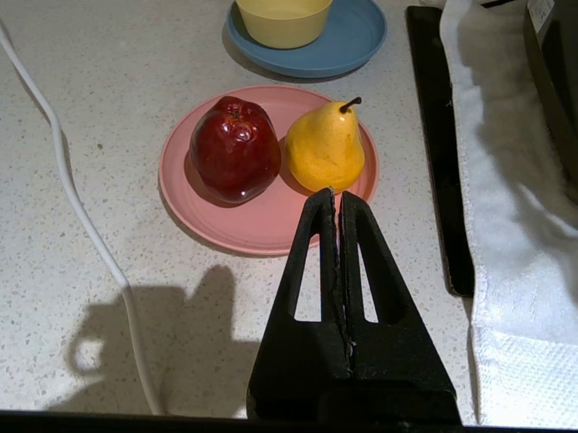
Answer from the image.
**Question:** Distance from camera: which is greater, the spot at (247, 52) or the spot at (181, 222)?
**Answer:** The farther one is the spot at (247, 52).

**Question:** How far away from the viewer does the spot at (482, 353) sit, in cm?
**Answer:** It's 28.8 centimeters away.

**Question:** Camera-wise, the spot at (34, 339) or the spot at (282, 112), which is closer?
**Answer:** The spot at (34, 339) is nearer the lens.

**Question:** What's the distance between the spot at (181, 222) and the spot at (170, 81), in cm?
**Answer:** Straight line: 20.3 centimeters.

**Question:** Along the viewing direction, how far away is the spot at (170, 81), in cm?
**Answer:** Roughly 44.2 centimeters from the viewpoint.

